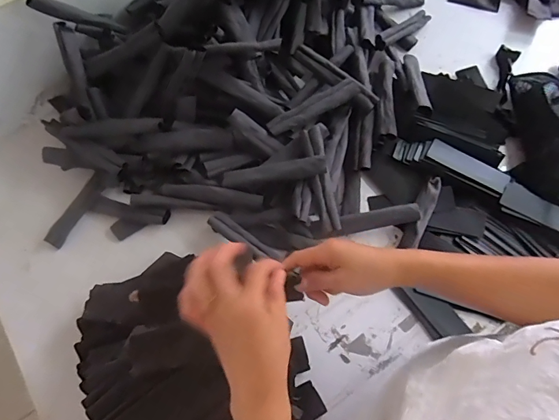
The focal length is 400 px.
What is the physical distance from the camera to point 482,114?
74.6 centimetres

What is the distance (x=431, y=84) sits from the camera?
2.542 ft

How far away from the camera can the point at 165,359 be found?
1.698 feet

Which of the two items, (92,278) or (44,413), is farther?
(92,278)

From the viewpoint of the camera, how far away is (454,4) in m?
0.960

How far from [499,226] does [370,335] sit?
0.303 m

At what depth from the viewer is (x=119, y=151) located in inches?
28.64

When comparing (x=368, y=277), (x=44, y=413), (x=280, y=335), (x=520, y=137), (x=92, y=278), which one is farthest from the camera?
(x=520, y=137)

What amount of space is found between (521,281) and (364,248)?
15.9 cm

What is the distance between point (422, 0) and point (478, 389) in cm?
94.1

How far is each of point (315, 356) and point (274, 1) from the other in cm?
65.6

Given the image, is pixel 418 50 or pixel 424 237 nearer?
pixel 424 237

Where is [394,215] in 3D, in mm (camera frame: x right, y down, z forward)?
(201, 9, 700)

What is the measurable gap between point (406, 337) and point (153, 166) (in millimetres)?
540

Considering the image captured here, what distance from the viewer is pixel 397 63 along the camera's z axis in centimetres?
82.0

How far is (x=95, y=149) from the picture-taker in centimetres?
70.9

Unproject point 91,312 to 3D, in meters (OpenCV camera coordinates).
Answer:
(-0.292, 0.159, 0.615)

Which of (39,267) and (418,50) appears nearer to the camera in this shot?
(39,267)

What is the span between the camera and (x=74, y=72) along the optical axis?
0.688 meters

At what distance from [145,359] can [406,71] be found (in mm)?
705

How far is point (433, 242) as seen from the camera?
71.0 cm

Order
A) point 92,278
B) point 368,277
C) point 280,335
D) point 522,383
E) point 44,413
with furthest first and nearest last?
point 92,278
point 44,413
point 368,277
point 280,335
point 522,383

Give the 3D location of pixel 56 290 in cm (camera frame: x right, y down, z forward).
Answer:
(-38.2, 13.8, 67.6)
